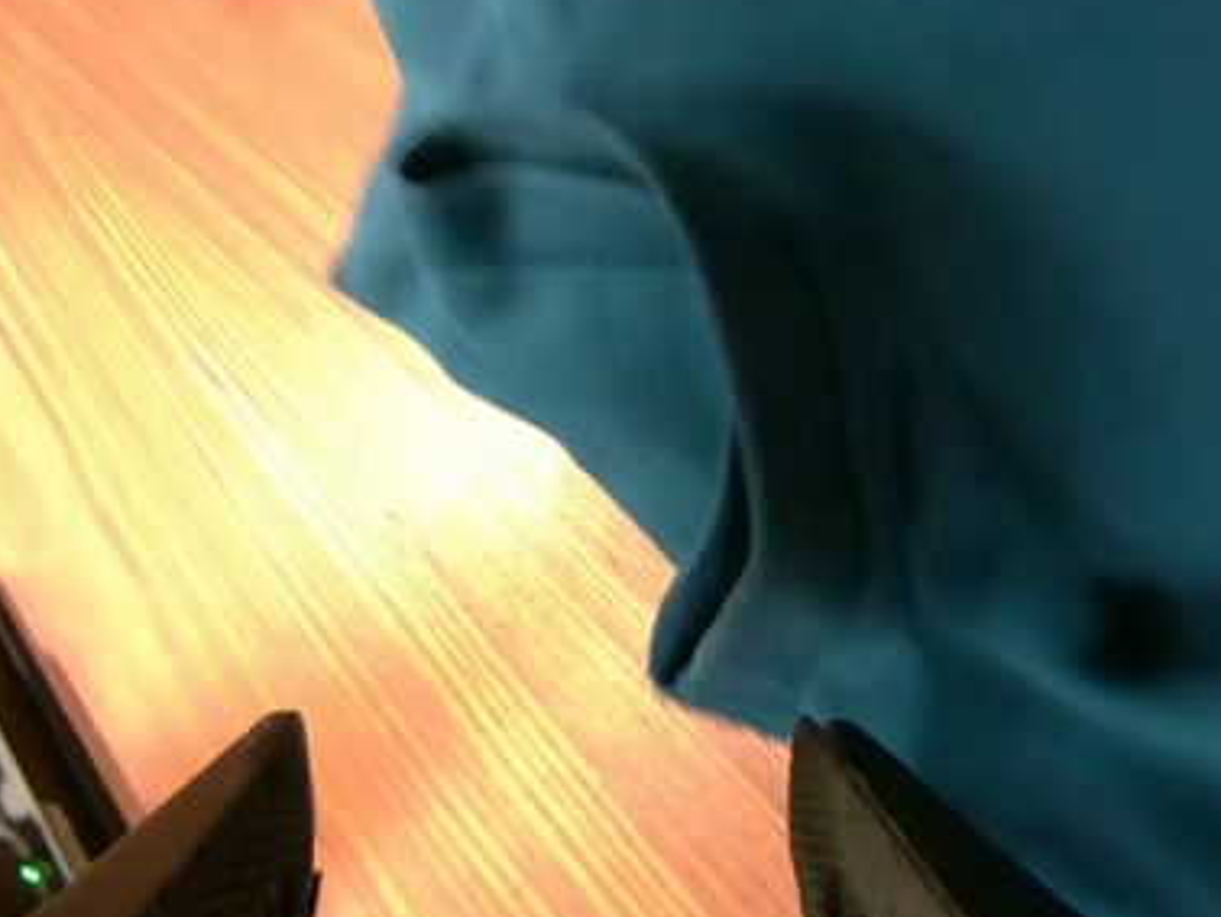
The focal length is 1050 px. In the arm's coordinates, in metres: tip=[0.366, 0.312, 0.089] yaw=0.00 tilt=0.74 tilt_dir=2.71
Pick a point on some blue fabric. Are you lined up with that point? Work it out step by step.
Blue fabric: at (999, 186)
Where the gripper would land if lowered straight down: (932, 550)
Offset right in the picture ≈ 0.004 m
Offset up in the picture ≈ 0.054 m
Picture right, in the arm's axes = (cos(yaw), sin(yaw)) = (cos(0.00), sin(0.00)) = (1.000, 0.000)
Picture up, in the arm's axes = (-sin(yaw), cos(yaw)) = (0.000, 1.000)
Move = offset right × picture right + offset up × picture up = 0.004 × (1.000, 0.000) + 0.054 × (0.000, 1.000) = (0.004, 0.054) m
New position = tip + move = (0.366, 0.312) + (0.004, 0.054) = (0.370, 0.366) m
Length of the move = √(0.004² + 0.054²) = 0.054 m
Lined up (within 0.02 m)? 0.054 ≥ 0.02, so no
